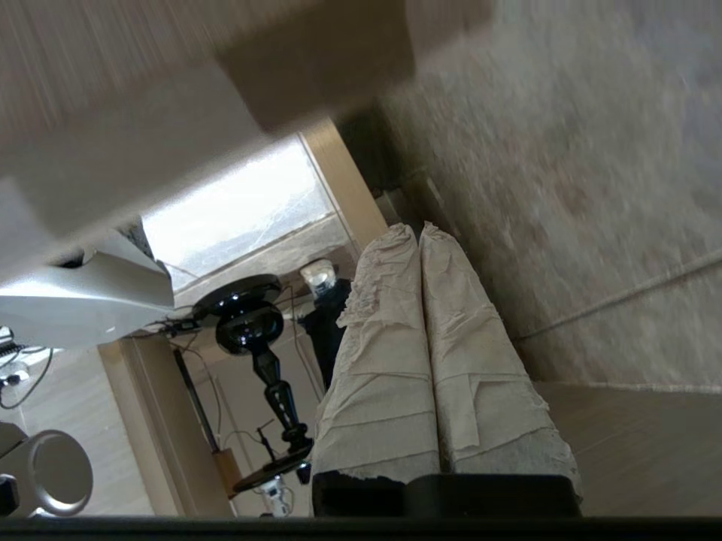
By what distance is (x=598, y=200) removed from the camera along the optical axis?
0.262 meters

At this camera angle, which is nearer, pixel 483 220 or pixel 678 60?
pixel 678 60

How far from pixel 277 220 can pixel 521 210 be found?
986 mm

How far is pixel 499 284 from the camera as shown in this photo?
58.1 cm

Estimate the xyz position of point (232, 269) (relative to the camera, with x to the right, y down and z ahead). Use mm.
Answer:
(-381, -4, 1456)

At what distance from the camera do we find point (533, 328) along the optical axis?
1.726 ft

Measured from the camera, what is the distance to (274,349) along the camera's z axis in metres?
1.901

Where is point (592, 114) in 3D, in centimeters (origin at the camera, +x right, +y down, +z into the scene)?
(10.9, -7.4, 22.5)

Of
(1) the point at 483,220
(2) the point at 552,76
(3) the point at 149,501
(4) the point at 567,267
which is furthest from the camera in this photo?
(3) the point at 149,501

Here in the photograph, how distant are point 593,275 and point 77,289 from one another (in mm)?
599

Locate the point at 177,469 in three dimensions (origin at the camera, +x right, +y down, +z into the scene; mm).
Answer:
(-523, 566, 1388)

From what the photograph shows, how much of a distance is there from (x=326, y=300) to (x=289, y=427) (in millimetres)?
504

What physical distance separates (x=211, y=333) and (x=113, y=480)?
0.610 meters

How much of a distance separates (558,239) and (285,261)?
1.286 m

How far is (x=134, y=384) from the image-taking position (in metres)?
1.390

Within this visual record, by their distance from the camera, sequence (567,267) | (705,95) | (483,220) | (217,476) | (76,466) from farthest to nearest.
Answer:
(217,476) > (76,466) > (483,220) > (567,267) > (705,95)

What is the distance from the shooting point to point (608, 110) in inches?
8.34

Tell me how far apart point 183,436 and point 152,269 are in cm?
95.0

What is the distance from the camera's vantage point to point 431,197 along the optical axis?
73.7cm

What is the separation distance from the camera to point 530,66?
260 millimetres

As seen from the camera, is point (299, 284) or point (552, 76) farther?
point (299, 284)

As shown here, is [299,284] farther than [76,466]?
Yes

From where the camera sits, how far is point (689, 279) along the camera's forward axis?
0.217 metres
